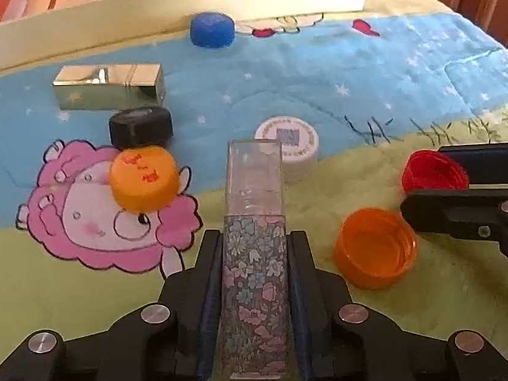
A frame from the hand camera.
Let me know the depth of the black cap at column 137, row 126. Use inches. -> approx. 6.3 inches
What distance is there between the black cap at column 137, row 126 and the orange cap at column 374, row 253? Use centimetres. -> approx. 11.1 centimetres
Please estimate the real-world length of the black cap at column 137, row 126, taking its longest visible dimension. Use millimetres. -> approx. 29 millimetres
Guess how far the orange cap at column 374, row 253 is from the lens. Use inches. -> approx. 5.2 inches
